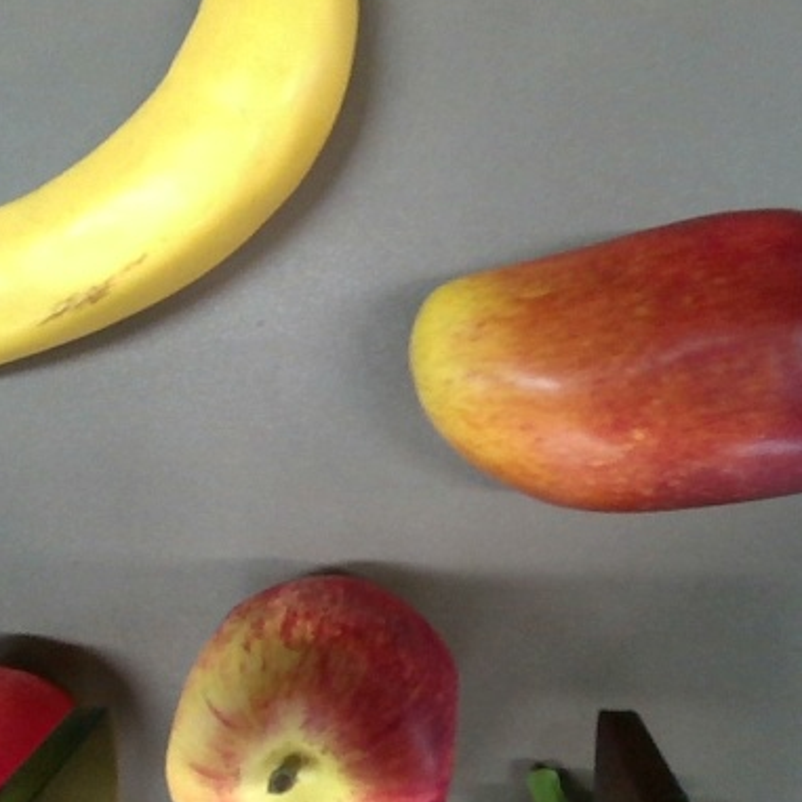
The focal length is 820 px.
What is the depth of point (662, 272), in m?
0.17
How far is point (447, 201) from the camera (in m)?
0.22
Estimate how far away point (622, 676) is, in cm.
23.3
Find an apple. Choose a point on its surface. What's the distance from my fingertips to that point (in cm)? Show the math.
Where the fingertips would meet: pixel (355, 755), depth ≈ 16.4 cm
Apple: pixel (316, 733), depth ≈ 17.8 cm
Ahead = object depth - fingertip depth = 17.8 - 16.4 = 1.4 cm
Right of the fingertips ≈ -0.9 cm
Down from the fingertips ≈ 0.0 cm
Distance = √(ahead² + right² + down²) = √(1.4² + (-0.9)² + 0.0²) = 1.7 cm
